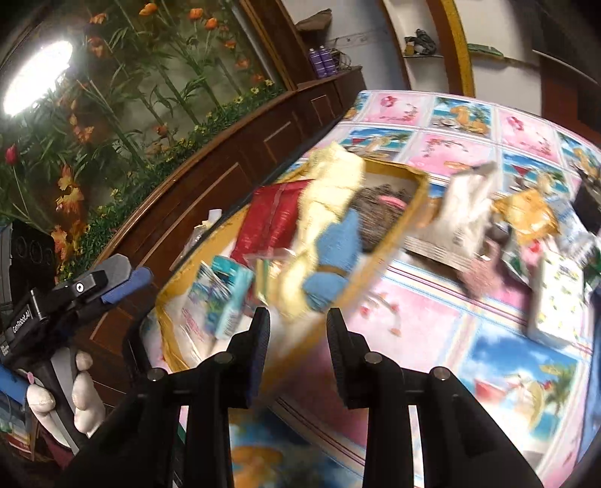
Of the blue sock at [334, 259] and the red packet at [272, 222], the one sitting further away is the red packet.
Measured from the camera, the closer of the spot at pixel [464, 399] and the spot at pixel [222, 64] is the spot at pixel [464, 399].
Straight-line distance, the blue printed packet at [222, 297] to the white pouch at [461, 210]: 22.9 centimetres.
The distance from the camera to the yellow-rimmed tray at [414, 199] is 18.2 centimetres.
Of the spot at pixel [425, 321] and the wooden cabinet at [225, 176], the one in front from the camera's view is the spot at pixel [425, 321].
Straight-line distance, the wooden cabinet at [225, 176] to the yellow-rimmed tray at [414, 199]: 97.7 centimetres.
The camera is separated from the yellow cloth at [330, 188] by 22.6 centimetres.
